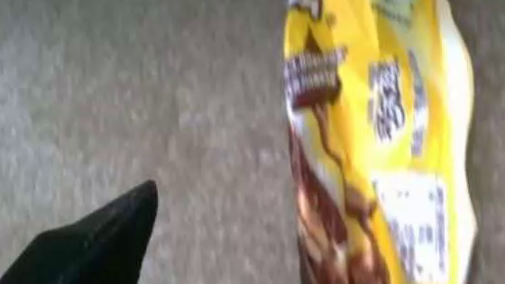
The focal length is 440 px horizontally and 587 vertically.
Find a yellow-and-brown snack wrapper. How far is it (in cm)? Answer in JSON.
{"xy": [380, 93], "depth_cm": 17.7}
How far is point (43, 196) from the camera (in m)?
0.217
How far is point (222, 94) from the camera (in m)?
0.214
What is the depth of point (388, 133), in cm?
17.5
